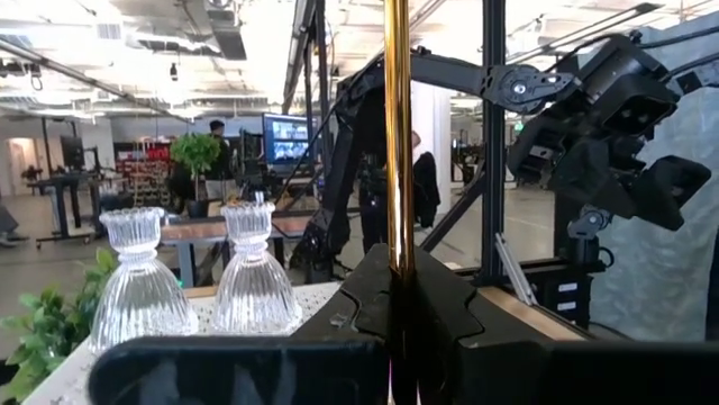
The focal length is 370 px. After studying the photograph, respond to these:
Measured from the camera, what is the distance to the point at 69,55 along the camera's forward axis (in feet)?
13.915

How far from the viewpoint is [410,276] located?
0.085m

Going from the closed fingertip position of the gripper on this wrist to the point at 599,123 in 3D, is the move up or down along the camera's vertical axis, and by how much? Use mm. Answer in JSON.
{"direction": "up", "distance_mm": 101}

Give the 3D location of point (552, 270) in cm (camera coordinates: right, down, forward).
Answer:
(41.5, 14.2, 79.1)

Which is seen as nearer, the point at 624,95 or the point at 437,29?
the point at 624,95

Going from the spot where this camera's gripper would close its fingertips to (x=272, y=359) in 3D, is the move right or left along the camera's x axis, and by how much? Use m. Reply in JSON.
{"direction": "left", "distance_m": 0.019}

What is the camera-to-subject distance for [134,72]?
4505 mm

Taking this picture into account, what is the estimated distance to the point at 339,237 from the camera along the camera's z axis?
26.25 inches

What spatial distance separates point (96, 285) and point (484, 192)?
0.661 m

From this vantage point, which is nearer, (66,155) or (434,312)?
(434,312)

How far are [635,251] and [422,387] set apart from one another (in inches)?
104.35

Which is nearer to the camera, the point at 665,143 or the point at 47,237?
the point at 665,143

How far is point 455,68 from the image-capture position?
1.634ft

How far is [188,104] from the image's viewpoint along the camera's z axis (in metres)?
4.768

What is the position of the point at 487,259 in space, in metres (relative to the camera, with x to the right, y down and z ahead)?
(0.263, 0.113, 0.764)

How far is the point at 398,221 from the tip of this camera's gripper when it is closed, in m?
0.025

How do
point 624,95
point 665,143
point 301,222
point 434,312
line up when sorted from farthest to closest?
point 665,143
point 301,222
point 624,95
point 434,312

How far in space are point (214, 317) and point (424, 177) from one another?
3.208m

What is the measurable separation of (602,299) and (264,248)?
9.023 ft

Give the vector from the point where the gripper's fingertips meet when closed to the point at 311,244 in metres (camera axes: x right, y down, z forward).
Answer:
(-0.103, 0.052, 0.561)

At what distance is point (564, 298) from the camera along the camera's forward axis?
2.609 feet

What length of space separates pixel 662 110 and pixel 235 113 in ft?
16.821

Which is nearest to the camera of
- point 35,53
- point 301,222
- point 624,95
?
point 624,95

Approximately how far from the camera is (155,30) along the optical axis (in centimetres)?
422.6

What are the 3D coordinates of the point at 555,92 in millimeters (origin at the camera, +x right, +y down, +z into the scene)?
(227, -133, 425)

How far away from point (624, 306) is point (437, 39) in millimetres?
3486

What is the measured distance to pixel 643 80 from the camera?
349 mm
